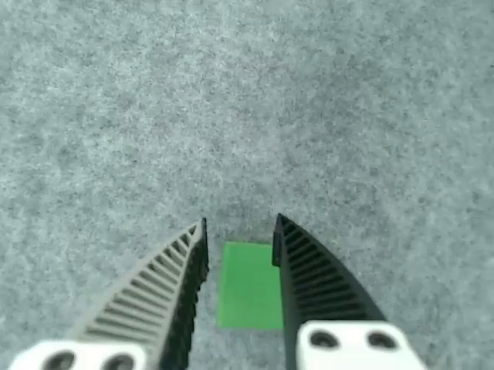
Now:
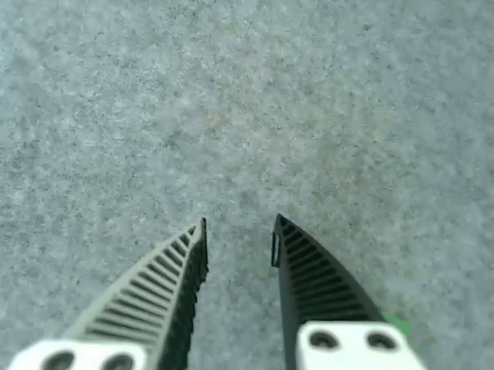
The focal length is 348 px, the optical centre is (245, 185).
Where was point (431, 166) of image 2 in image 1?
[302, 52]
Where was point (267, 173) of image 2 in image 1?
[88, 115]
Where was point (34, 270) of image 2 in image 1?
out of view
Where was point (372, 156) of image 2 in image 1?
[223, 58]
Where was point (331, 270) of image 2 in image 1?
on the gripper
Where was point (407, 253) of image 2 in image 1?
[291, 167]
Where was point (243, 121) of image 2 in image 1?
[40, 57]
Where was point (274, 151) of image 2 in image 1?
[91, 85]
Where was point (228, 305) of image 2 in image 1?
[75, 290]
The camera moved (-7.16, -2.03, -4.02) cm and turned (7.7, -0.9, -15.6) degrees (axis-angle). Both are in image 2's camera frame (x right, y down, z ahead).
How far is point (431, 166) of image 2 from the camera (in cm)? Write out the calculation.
Match in image 1: (302, 52)
Lens distortion: small
Without the rotation = (302, 52) rotated by (-7.7, 0.9, 15.6) degrees = (332, 122)
Parallax in x = 332 − 431 = -99 px
Pixels from centre = 332 − 245 = 87 px
Depth = (focal length × move right − pixels from centre × move ahead) / parallax = (348 × (-7.16) − 87 × (-4.02)) / (-99) = (-2491.68 − (-349.74)) / (-99) = -2141.94 / (-99) = 21.6 cm
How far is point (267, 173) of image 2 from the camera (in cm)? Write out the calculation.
Match in image 1: (88, 115)
Lens distortion: small
Without the rotation = (88, 115) rotated by (-7.7, 0.9, 15.6) degrees = (116, 125)
Parallax in x = 116 − 267 = -151 px
Pixels from centre = 116 − 245 = -129 px
Depth = (focal length × move right − pixels from centre × move ahead) / parallax = (348 × (-7.16) − (-129) × (-4.02)) / (-151) = (-2491.68 − 518.58) / (-151) = -3010.26 / (-151) = 19.9 cm
